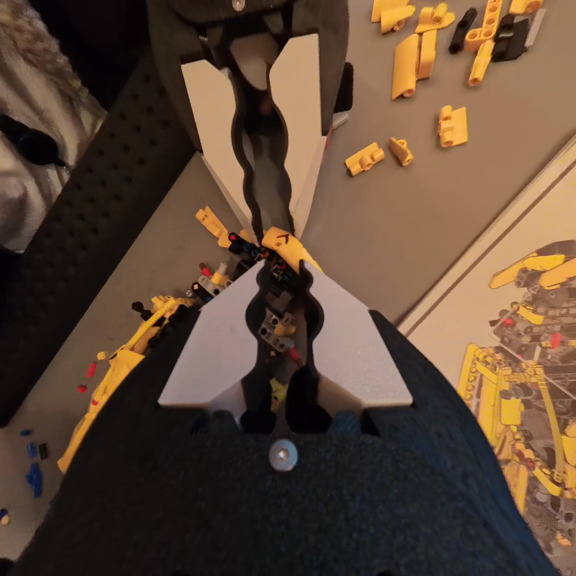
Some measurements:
[request] Looking at this photo, what's the depth of the surface at column 1, row 280? (in mm)
[reply] 277 millimeters
[request] How far back from the lens is the surface at column 565, row 416? (in mm)
[reply] 122 millimeters
[request] Find the depth of the surface at column 102, row 161. (in mm)
[reply] 243 millimeters
[request] Pick the farther one: the surface at column 355, row 56 or the surface at column 518, row 33.
[reply] the surface at column 355, row 56
[request] Taking 67 millimeters as the threshold, is the surface at column 560, row 179 beyond it from the camera?
[reply] yes
